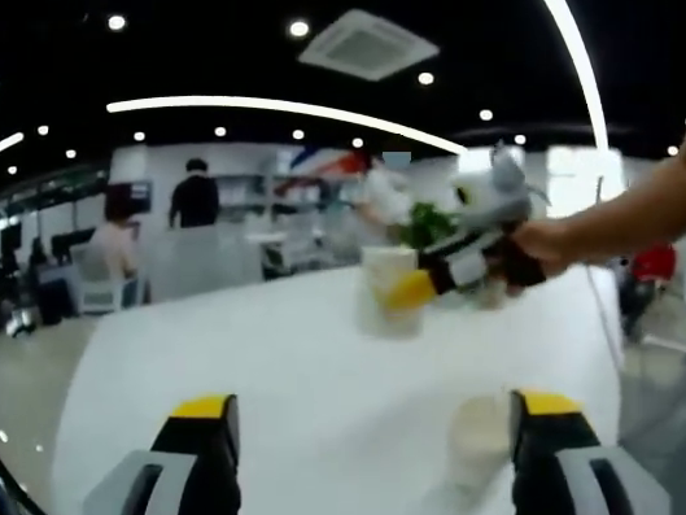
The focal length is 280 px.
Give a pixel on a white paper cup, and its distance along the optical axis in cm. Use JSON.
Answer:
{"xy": [481, 441], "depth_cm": 16.8}

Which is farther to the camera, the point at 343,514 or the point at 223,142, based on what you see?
the point at 223,142

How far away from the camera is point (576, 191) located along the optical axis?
3.605 metres

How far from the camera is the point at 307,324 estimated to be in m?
0.695

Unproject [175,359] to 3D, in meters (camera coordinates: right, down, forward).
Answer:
(-0.373, 0.214, 0.495)

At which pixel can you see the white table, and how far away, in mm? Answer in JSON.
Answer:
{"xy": [287, 348], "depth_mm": 570}

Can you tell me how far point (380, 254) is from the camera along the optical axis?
25.7 centimetres

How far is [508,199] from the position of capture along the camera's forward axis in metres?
0.230

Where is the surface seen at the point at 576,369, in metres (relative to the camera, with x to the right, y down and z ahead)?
(0.460, 0.214, 0.367)

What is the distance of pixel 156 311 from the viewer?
785 millimetres

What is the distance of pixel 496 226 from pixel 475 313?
55.6 cm

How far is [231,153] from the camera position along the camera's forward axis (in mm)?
4689

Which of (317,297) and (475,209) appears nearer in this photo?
(475,209)

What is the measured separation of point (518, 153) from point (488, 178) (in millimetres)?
5815

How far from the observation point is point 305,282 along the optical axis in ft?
3.670

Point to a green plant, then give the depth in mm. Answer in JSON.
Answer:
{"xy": [423, 225], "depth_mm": 754}

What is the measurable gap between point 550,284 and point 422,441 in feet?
3.400

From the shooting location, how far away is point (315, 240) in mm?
3130

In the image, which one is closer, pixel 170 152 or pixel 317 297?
pixel 317 297

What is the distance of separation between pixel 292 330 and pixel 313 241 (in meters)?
2.482
